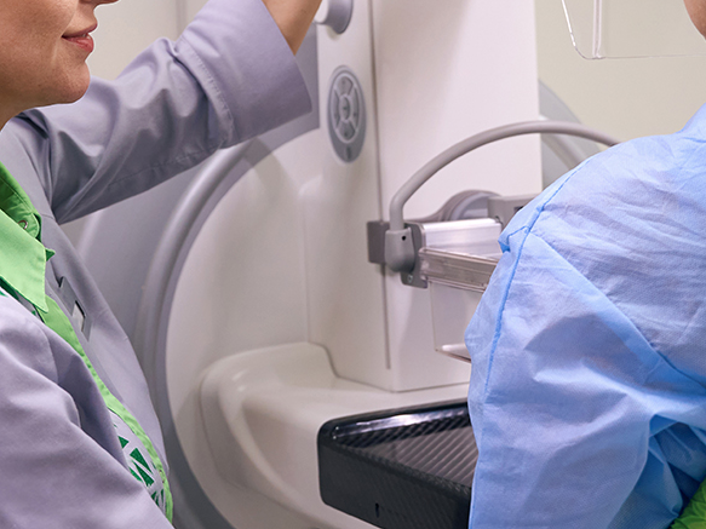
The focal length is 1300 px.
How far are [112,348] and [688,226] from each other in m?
0.59

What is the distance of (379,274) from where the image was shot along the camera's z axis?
1.46 m

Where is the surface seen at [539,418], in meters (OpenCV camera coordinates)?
(0.12, 0.10, 0.81)

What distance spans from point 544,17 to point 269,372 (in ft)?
3.57

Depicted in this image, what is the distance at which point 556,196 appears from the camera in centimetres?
84

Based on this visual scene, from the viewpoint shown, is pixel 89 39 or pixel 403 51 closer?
pixel 89 39

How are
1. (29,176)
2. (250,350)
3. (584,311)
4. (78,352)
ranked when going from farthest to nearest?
(250,350)
(29,176)
(78,352)
(584,311)

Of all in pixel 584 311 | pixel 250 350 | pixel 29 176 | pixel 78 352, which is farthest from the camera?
pixel 250 350

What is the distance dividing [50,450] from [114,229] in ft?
2.82

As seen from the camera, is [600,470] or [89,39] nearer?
[600,470]

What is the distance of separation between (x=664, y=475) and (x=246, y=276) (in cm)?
84

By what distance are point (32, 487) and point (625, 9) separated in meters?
0.71

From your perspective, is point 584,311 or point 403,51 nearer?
point 584,311

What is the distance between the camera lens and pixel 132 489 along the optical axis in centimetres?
88

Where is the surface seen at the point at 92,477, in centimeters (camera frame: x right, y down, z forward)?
(-17, 14, 85)

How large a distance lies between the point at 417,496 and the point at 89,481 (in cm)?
32

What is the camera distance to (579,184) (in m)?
0.83

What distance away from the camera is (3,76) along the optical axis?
100 cm

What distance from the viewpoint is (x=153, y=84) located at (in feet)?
4.47

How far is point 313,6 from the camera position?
1362mm

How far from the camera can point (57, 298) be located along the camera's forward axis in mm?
1104

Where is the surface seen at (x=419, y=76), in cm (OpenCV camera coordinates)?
(7, -21, 143)

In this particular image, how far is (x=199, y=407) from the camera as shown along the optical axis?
63.4 inches
